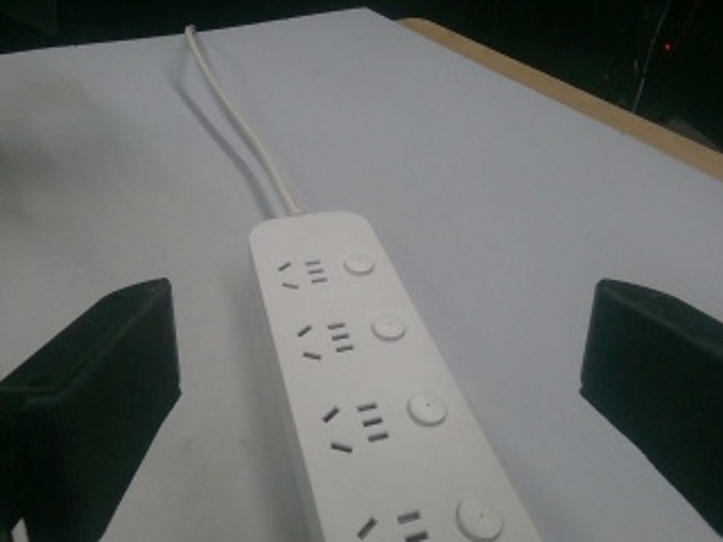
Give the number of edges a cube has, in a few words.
12 edges
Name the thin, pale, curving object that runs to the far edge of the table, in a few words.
a white power cord
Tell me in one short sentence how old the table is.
The table's age can't be told from the photo.
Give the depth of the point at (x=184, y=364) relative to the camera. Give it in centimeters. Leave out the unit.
23.0
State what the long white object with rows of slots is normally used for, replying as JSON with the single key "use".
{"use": "supplying mains power to several electrical devices at once"}
